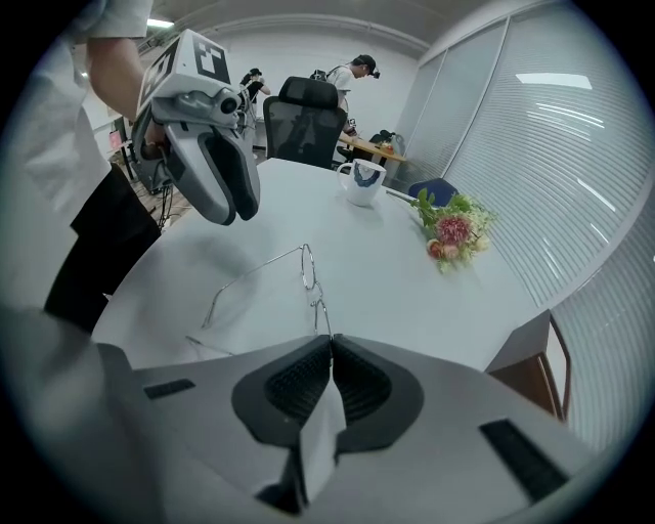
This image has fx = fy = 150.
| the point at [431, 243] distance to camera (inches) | 11.1 |
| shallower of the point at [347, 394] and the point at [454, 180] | point at [347, 394] |
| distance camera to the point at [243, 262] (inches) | 7.2 |
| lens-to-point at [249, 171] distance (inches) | 5.4 |
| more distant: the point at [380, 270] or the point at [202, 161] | point at [380, 270] |
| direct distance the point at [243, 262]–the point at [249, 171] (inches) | 4.3 |
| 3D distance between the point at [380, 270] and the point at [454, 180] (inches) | 43.6 |
